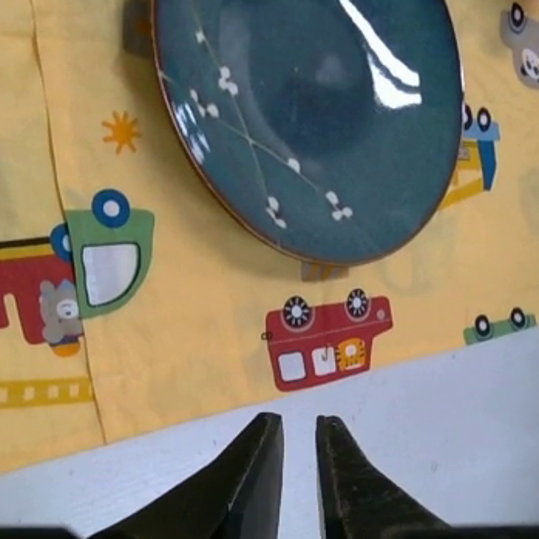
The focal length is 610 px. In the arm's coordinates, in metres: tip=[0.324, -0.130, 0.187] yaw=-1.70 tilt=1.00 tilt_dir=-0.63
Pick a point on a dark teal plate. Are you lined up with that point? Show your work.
Dark teal plate: at (312, 91)
Where the gripper would land, going straight down: (89, 378)
Error right in the picture ≈ 0.127 m
Error up in the picture ≈ 0.159 m
Picture right, in the arm's axes = (cos(yaw), sin(yaw)) = (cos(-1.70), sin(-1.70)) = (-0.129, -0.992)
Picture up, in the arm's axes = (-sin(yaw), cos(yaw)) = (0.992, -0.129)
Move = error right · picture right + error up · picture up = 0.127 · (-0.129, -0.992) + 0.159 · (0.992, -0.129) = (0.141, -0.146) m
New position = tip + move = (0.324, -0.130) + (0.141, -0.146) = (0.465, -0.276) m
Length of the move = √(0.141² + (-0.146)²) = 0.203 m
Lined up (within 0.02 m)? 0.203 ≥ 0.02, so no
